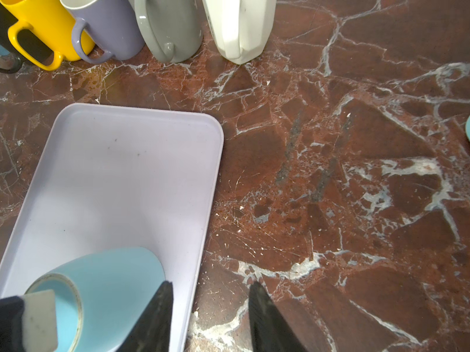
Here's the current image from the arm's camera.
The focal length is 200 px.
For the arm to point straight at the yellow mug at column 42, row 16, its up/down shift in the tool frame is 0.150 m up.
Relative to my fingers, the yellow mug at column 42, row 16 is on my left.
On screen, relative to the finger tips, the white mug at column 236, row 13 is higher.
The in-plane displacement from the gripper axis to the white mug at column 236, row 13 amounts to 0.027 m right and 0.130 m up.
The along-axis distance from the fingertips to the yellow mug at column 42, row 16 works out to 0.276 m.
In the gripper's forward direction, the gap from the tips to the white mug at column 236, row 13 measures 0.155 m.
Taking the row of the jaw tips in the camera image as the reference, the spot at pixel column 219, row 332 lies below it.
